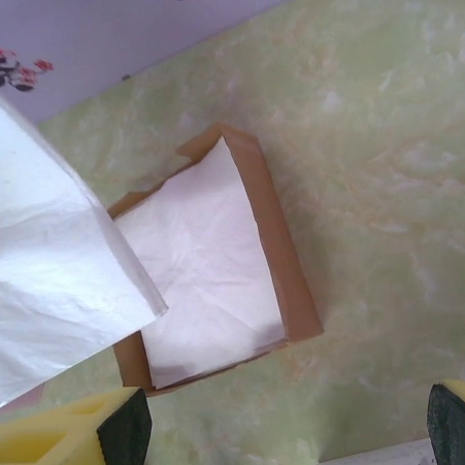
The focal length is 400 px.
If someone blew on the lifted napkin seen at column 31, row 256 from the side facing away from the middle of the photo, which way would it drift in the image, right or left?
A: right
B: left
A

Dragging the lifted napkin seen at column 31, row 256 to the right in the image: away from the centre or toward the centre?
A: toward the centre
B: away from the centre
A

